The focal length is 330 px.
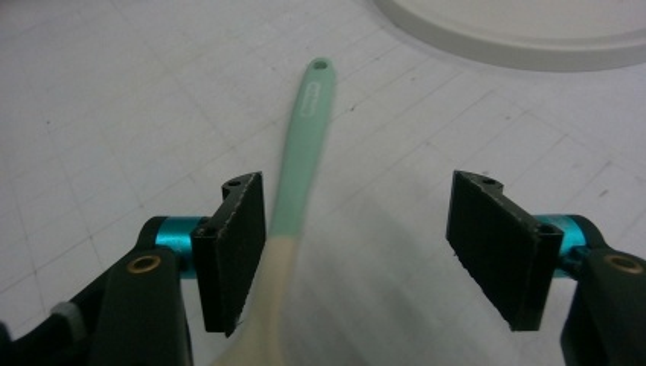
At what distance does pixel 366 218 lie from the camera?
0.437 ft

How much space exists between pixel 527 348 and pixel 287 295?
0.262 feet

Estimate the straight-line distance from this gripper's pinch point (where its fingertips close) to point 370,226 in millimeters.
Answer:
24

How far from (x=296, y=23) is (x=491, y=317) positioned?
7.71 inches

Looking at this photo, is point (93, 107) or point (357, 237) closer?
point (357, 237)

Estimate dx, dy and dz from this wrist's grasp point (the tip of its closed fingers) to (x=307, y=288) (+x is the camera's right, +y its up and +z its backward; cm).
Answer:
(-1.4, -3.2, -0.8)

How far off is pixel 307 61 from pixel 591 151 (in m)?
0.146

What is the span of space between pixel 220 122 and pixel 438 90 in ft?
0.371

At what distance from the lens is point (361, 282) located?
4.71 inches

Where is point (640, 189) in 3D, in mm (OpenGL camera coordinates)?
(123, -3, -128)

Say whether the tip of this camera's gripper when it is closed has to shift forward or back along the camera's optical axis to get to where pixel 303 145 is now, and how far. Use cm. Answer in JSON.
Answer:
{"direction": "forward", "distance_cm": 4.3}

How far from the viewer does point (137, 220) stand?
145 mm

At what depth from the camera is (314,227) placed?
5.25 inches

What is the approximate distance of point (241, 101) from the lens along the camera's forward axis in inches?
7.06

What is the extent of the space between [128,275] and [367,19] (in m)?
0.202

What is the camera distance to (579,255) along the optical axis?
2.68 inches

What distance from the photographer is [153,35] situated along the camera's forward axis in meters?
0.224

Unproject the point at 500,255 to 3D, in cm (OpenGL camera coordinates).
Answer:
(4.1, -1.7, -7.6)

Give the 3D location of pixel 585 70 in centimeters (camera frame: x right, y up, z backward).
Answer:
(13.2, 5.6, -16.5)

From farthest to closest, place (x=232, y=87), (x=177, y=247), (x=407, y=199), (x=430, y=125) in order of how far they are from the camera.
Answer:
(x=232, y=87), (x=430, y=125), (x=407, y=199), (x=177, y=247)

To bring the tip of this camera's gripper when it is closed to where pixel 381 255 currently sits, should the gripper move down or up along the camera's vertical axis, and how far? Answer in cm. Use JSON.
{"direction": "down", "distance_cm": 2.1}

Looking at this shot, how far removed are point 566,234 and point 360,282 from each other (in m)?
0.067

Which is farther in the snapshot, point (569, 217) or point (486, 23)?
point (486, 23)

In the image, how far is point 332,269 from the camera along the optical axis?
0.405 feet

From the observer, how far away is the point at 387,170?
5.70 inches

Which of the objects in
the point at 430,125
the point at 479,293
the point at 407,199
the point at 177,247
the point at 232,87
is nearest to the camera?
the point at 177,247
